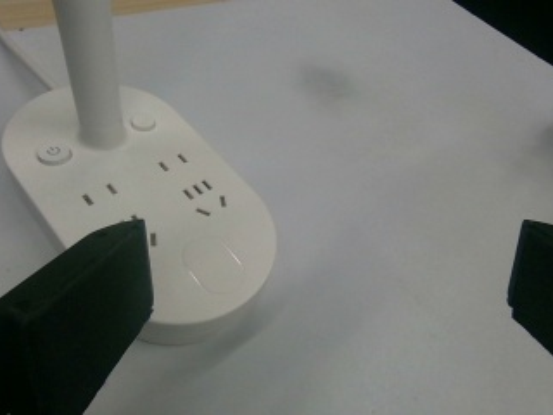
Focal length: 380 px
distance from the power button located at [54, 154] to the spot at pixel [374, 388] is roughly 21.4 cm
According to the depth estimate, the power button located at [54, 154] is 20.4 cm from the camera.
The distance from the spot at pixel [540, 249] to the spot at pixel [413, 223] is 21.1 cm.
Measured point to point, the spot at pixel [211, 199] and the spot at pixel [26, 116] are 11.6 cm apart.
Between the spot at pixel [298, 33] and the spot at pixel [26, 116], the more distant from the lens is the spot at pixel [298, 33].
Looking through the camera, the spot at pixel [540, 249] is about 7.7 cm away.
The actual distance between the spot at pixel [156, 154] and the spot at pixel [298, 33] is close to 25.9 cm.
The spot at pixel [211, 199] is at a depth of 21.3 cm.
